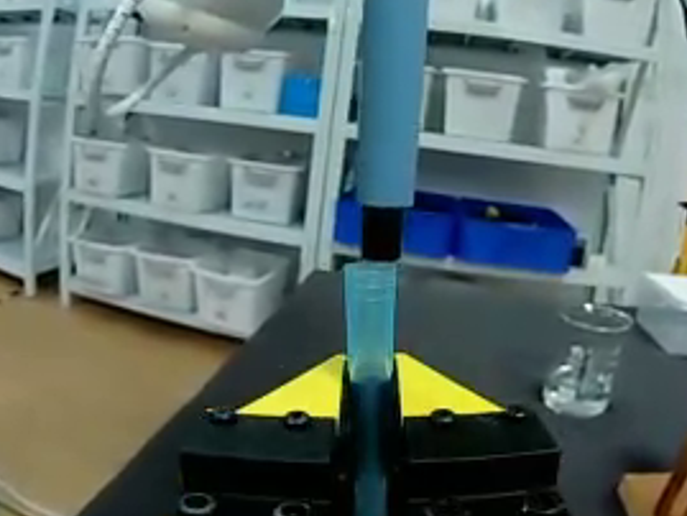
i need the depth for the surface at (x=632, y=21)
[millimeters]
1596
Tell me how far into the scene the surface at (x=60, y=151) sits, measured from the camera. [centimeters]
245.5
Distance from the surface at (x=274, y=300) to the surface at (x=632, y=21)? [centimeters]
175.3
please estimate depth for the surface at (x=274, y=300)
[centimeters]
219.1
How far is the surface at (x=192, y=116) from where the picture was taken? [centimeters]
196.0
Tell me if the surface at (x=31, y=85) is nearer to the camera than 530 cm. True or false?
true
